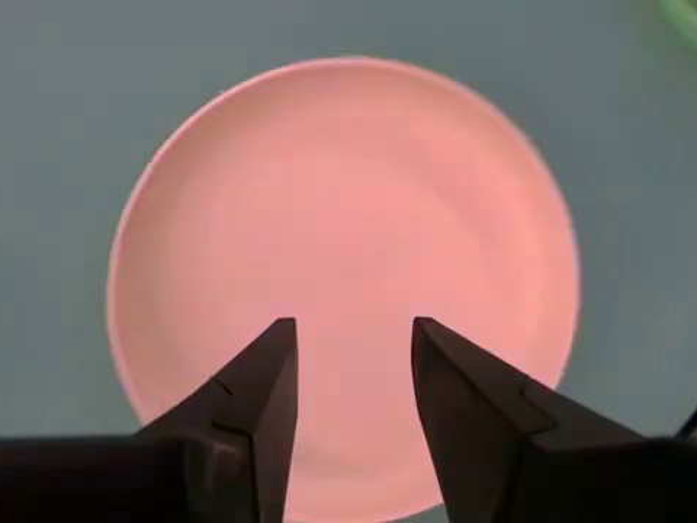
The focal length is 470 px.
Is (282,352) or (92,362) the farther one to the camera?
(92,362)

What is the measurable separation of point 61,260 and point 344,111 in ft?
0.45

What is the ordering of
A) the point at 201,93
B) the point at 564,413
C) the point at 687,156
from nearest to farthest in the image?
the point at 564,413 → the point at 201,93 → the point at 687,156

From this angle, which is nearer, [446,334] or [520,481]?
[520,481]

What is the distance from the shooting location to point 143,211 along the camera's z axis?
0.19 metres

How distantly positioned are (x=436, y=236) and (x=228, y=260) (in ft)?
0.30

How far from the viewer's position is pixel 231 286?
0.674 feet

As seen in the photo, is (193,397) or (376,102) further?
(376,102)

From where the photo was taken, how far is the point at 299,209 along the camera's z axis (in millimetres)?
203

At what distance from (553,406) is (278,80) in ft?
0.55

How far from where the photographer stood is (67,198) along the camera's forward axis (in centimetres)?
19.2

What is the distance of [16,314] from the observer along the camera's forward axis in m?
0.20

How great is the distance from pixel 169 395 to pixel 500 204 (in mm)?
172

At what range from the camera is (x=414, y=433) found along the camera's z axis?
22.3cm

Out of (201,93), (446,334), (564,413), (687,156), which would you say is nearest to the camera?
(564,413)

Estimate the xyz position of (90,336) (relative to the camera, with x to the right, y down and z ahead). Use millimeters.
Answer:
(-115, 33, 201)

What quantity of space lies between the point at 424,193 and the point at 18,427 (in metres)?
0.21

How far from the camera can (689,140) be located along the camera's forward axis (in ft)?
0.75

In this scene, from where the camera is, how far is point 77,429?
20.5cm

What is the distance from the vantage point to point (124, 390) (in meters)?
0.20

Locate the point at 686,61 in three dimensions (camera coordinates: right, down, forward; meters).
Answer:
(0.153, -0.091, 0.224)

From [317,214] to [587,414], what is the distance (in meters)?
0.15

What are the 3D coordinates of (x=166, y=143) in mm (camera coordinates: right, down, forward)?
(-75, -48, 188)
